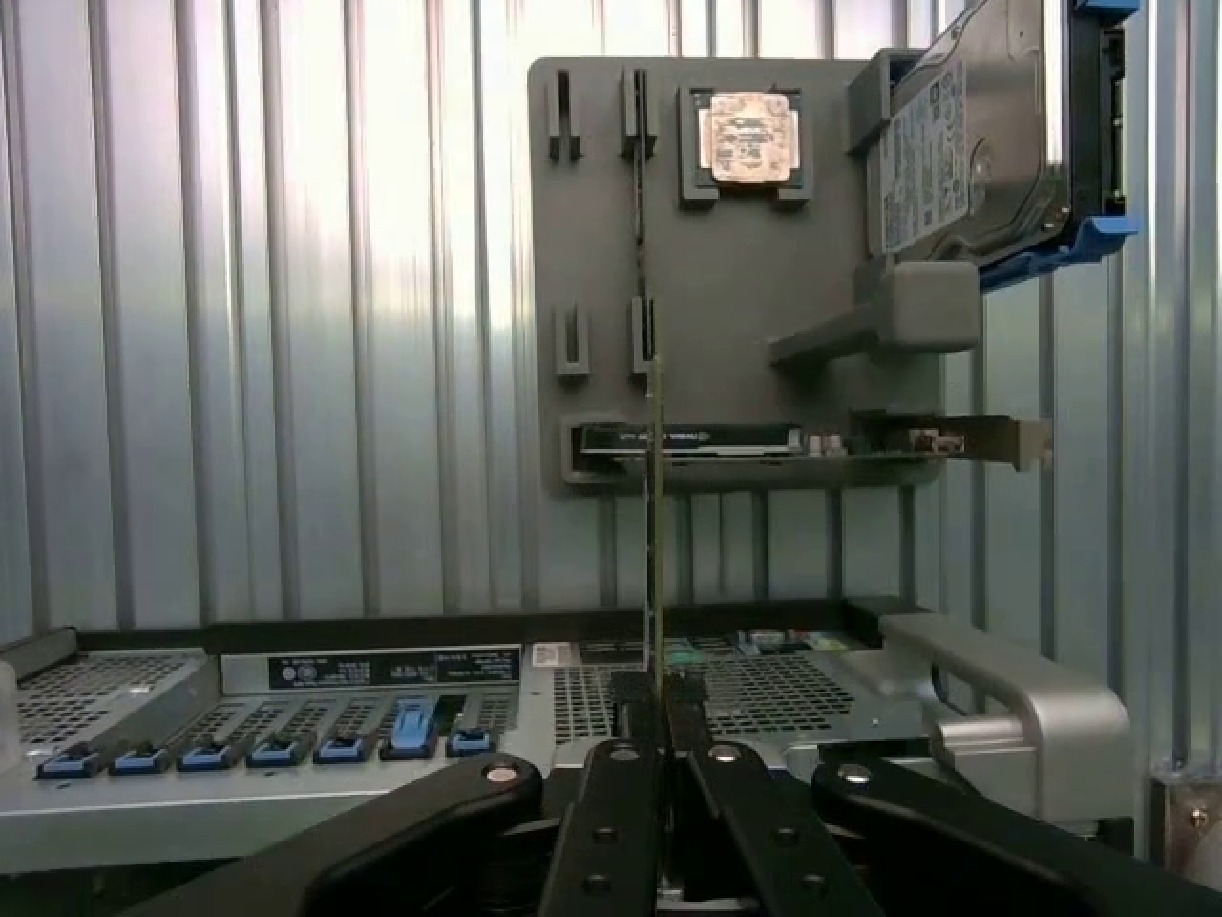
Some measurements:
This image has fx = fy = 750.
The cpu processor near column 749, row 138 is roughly 5 centimetres across.
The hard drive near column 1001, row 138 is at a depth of 26 centimetres.
